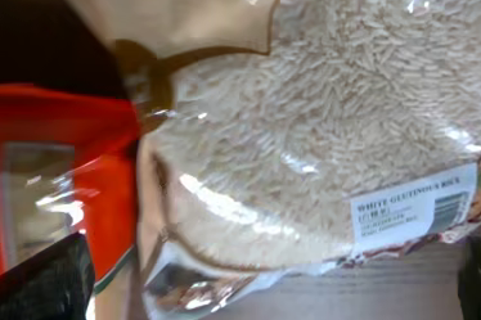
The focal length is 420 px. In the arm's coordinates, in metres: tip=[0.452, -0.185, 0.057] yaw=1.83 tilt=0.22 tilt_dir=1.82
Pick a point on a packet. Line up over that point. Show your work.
Packet: pixel (1, 166)
Going straight down, the gripper lands at: (252, 175)
Gap right in the picture ~ -0.065 m
Gap up in the picture ~ 0.012 m
Picture right, in the arm's axes = (cos(yaw), sin(yaw)) = (cos(1.83), sin(1.83)) = (-0.256, 0.967)
Picture up, in the arm's axes = (-sin(yaw), cos(yaw)) = (-0.967, -0.256)
Move = gap right * picture right + gap up * picture up = -0.065 * (-0.256, 0.967) + 0.012 * (-0.967, -0.256) = (0.005, -0.066) m
New position = tip + move = (0.452, -0.185) + (0.005, -0.066) = (0.457, -0.251) m
Length of the move = sqrt(0.005**2 + (-0.066)**2) = 0.066 m
Already lined up (within 0.02 m)? 0.066 >= 0.02, so no
